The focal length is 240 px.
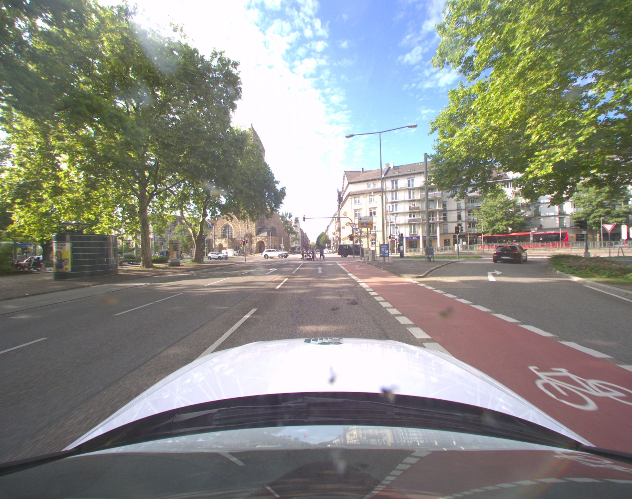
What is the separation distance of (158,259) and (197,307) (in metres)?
29.2

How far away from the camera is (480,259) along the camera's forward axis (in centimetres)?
2211

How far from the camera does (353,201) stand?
61.9 meters

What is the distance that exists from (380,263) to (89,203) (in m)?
24.8

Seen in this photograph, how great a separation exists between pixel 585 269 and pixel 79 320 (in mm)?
19132

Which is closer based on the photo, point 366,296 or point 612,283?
point 366,296

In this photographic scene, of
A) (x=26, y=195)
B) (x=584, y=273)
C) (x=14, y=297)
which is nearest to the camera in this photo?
(x=14, y=297)

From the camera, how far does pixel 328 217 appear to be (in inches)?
1246

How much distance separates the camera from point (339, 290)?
8395 millimetres

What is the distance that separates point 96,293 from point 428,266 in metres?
17.2

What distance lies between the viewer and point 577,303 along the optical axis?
19.7ft

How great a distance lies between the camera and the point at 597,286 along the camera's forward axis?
8329 mm

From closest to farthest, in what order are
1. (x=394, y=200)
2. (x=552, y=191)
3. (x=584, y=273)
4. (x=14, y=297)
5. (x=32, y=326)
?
(x=32, y=326), (x=14, y=297), (x=584, y=273), (x=552, y=191), (x=394, y=200)

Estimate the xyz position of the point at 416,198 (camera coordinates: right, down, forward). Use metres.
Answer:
(22.43, -11.52, 55.42)

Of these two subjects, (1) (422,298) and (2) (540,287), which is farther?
(2) (540,287)

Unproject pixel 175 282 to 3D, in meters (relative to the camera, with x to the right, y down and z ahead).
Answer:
(-7.95, 1.86, 12.97)

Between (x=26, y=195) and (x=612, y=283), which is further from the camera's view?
(x=26, y=195)

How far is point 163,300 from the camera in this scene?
25.0 ft

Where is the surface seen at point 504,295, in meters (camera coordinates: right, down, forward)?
(5.48, 1.39, 7.04)

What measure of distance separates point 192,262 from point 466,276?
29.4 meters

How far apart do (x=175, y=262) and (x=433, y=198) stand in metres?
53.4

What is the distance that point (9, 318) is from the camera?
640 centimetres

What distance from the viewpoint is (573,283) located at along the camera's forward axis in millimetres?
8838
